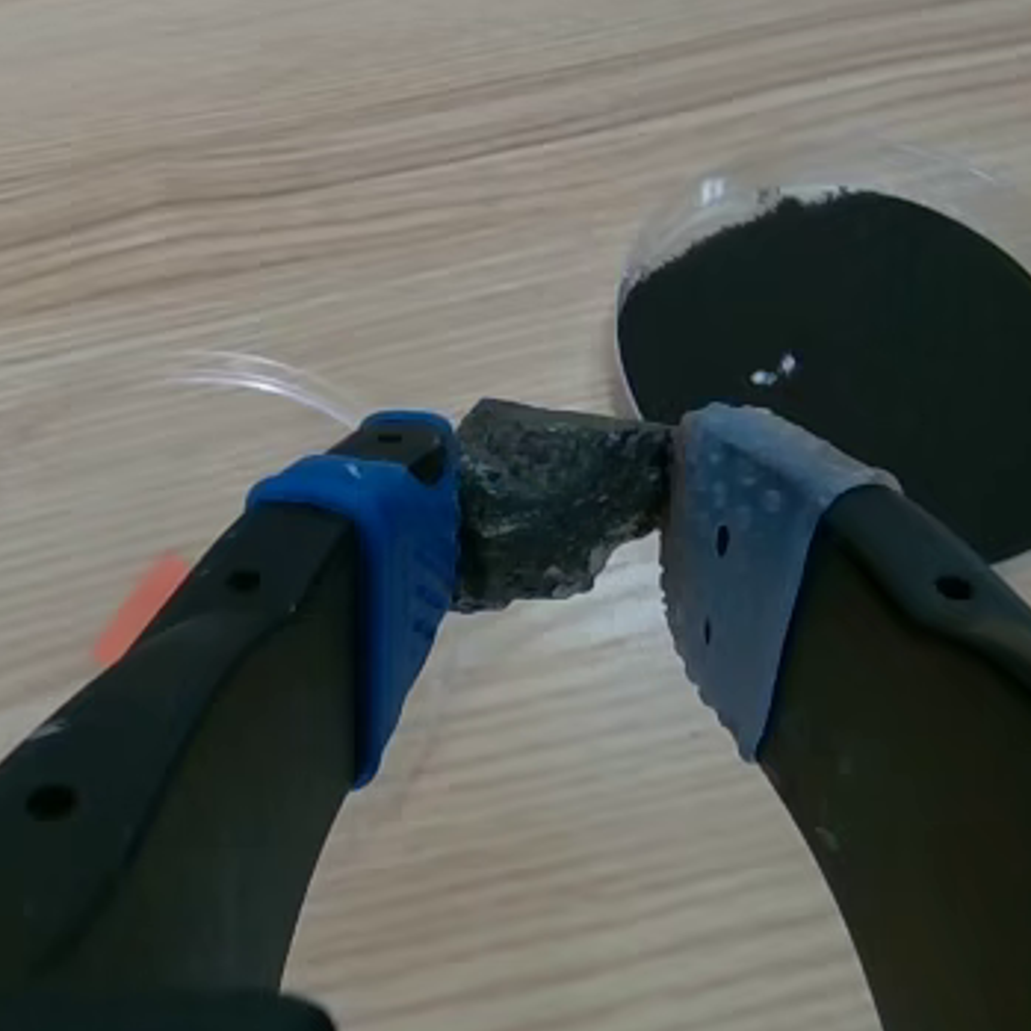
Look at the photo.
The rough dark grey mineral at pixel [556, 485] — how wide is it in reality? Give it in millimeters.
about 26 millimeters

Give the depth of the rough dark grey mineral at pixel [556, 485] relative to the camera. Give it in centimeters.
about 14.6 centimeters

